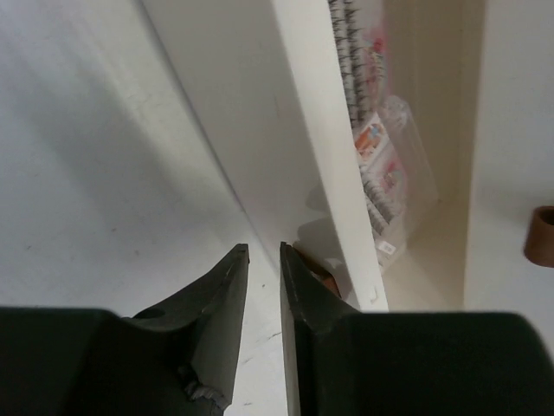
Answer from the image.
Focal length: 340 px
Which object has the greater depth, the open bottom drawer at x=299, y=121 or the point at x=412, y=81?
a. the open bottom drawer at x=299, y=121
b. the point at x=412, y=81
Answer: b.
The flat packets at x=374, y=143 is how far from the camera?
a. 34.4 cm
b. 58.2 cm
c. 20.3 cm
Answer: c.
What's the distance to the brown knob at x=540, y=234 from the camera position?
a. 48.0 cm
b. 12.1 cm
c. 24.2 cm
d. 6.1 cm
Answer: b.
